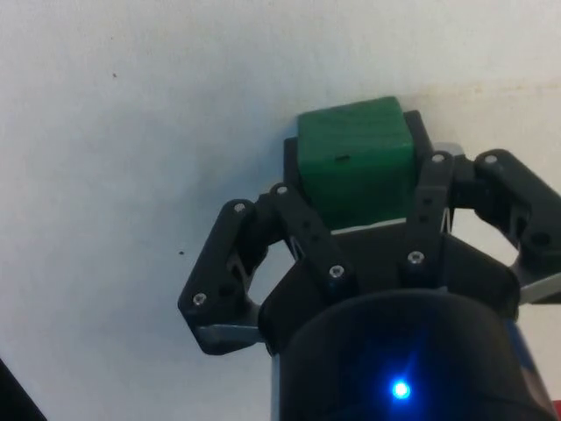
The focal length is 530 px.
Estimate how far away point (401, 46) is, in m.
0.244
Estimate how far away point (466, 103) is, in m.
0.259
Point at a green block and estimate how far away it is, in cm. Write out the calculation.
Location: (355, 166)
Endpoints: (298, 175), (416, 153)
Apparent size = sqrt((416 - 298)^2 + (175 - 153)^2) = 120 px
Physical size: about 4.9 cm
Distance = focal length * physical size / apparent size = 530 * 4.9 / 120 = 21.6 cm
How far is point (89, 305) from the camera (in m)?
0.359
